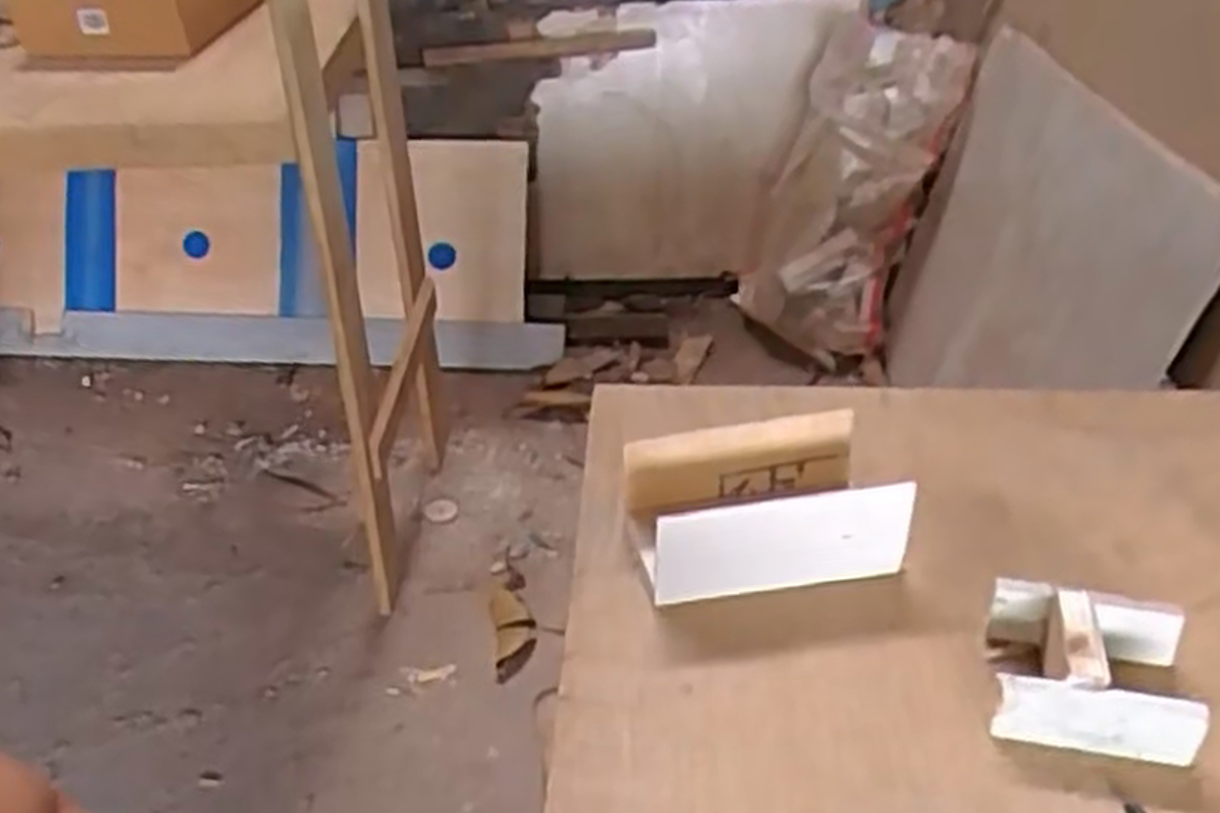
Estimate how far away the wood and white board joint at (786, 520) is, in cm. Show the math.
Opposite edges: (626, 526), (916, 485)
True span ~ 17.3 cm
Span in the image = sqrt((916 - 626)**2 + (526 - 485)**2) = 293 px
Focal length ~ 1140 px
Distance = focal length * true span / span in the image = 1140 * 17.3 / 293 = 67.3 cm
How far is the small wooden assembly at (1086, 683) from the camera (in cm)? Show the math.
Opposite edges: (996, 675), (1208, 707)
True span ~ 10.5 cm
Span in the image = sqrt((1208 - 996)**2 + (707 - 675)**2) = 214 px
Distance = focal length * true span / span in the image = 1140 * 10.5 / 214 = 55.9 cm
